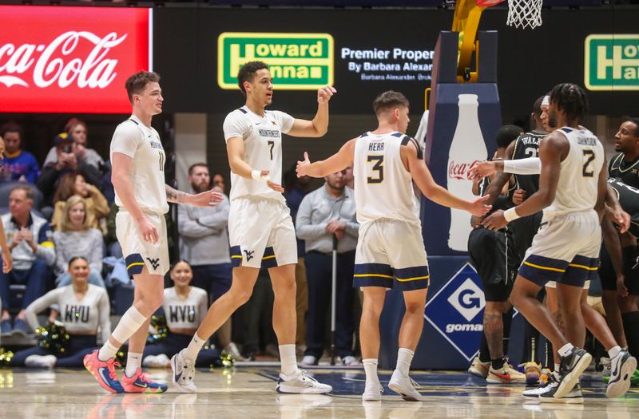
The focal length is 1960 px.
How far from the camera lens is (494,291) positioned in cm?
1656

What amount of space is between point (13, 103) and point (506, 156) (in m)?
9.02

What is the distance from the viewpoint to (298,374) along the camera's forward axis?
1426 centimetres

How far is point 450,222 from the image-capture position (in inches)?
719

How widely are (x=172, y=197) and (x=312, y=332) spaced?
5944 mm

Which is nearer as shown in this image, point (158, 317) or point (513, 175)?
point (513, 175)

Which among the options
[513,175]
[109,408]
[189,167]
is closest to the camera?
[109,408]

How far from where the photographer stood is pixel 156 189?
46.4 ft

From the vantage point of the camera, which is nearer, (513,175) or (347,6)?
(513,175)

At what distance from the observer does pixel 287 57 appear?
931 inches

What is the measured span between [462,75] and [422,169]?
18.3ft

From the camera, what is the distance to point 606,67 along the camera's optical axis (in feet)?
78.8

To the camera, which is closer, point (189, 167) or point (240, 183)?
point (240, 183)

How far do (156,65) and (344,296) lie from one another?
4332mm

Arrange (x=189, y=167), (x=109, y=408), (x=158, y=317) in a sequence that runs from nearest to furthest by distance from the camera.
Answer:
(x=109, y=408)
(x=158, y=317)
(x=189, y=167)

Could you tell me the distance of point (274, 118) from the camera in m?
14.8

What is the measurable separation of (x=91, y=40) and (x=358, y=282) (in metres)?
10.9

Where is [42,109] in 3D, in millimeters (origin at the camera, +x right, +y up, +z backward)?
(-3335, 1203, -23578)

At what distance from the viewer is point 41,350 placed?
19750mm

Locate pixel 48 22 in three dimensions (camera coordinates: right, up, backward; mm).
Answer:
(-3259, 2246, -23516)

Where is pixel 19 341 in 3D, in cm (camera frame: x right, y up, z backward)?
(-317, -140, -2069)

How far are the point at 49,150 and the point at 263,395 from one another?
12.8 metres

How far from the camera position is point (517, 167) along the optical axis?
44.4 feet
